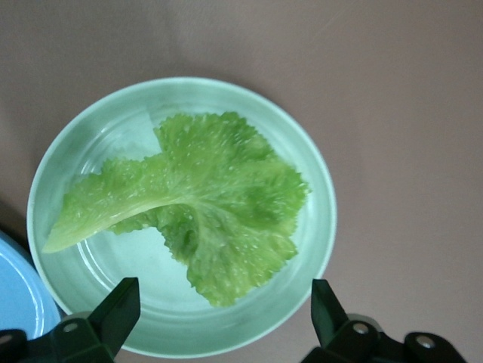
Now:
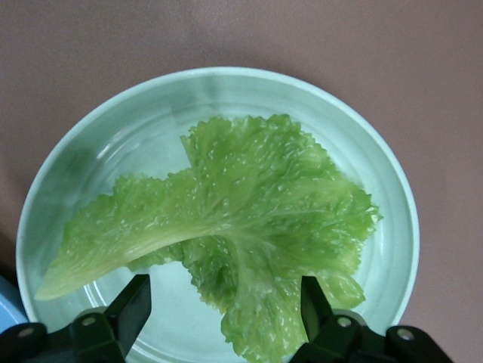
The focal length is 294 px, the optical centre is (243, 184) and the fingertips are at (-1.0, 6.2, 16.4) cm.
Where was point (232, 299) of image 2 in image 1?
[194, 252]
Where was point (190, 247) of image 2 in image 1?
[162, 214]
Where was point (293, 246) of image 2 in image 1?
[243, 213]
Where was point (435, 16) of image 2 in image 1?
[348, 39]
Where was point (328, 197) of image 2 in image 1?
[267, 174]
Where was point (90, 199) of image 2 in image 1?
[83, 177]
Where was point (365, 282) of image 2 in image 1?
[301, 242]
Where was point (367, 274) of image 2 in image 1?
[303, 236]
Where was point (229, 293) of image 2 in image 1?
[194, 251]
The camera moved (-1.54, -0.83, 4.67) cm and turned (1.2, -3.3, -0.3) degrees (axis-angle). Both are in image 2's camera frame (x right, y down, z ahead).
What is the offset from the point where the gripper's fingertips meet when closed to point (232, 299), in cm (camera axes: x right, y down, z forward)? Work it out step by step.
In image 1: (194, 252)
Lens distortion: small
With the camera's turn undone = (194, 252) rotated by (-1.2, 3.3, 0.3) degrees = (211, 258)
Disparity in y = 258 - 299 = -41 px
Pixels from centre = 258 - 184 = 74 px
Depth = (focal length × move down - pixels from centre × move ahead) / disparity = (294 × (-0.83) - 74 × 4.67) / (-41) = (-244.02 - 345.58) / (-41) = -589.6 / (-41) = 14.4 cm
Right of the camera = (x - centre x) × depth / focal length = (232 - 243) × 14.4 / 294 = -0.5 cm
Down from the camera = (y - centre y) × depth / focal length = (299 - 184) × 14.4 / 294 = 5.6 cm
From the fingertips = (right, down, depth) - fingertips = (-0.5, 5.6, 14.4) - (-1.0, 6.2, 16.4) = (0.5, -0.6, -2.0) cm
Between the fingers? yes
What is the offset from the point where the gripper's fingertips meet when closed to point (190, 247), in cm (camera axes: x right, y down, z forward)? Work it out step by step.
In image 1: (162, 214)
Lens distortion: small
With the camera's turn undone = (162, 214) rotated by (-1.2, 3.3, 0.3) degrees = (180, 219)
Disparity in y = 219 - 247 = -28 px
Pixels from centre = 219 - 184 = 35 px
Depth = (focal length × move down - pixels from centre × move ahead) / disparity = (294 × (-0.83) - 35 × 4.67) / (-28) = (-244.02 - 163.45) / (-28) = -407.47 / (-28) = 14.6 cm
Right of the camera = (x - centre x) × depth / focal length = (190 - 243) × 14.6 / 294 = -2.6 cm
Down from the camera = (y - centre y) × depth / focal length = (247 - 184) × 14.6 / 294 = 3.1 cm
From the fingertips = (right, down, depth) - fingertips = (-2.6, 3.1, 14.6) - (-1.0, 6.2, 16.4) = (-1.6, -3.1, -1.8) cm
Between the fingers? no
